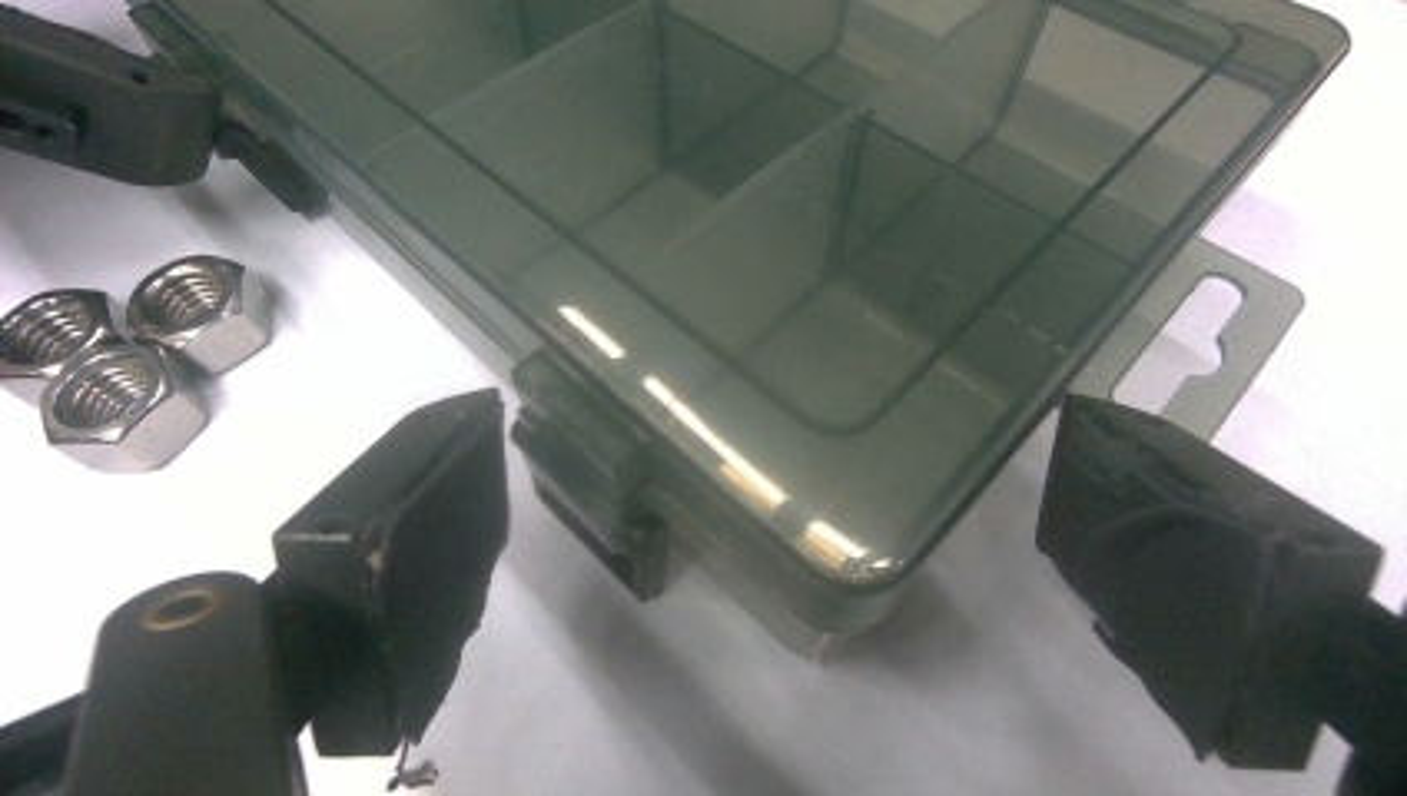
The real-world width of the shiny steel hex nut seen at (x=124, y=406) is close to 25 mm.
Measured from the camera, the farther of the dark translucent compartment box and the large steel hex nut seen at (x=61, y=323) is the large steel hex nut.
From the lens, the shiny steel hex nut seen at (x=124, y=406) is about 128 mm away.
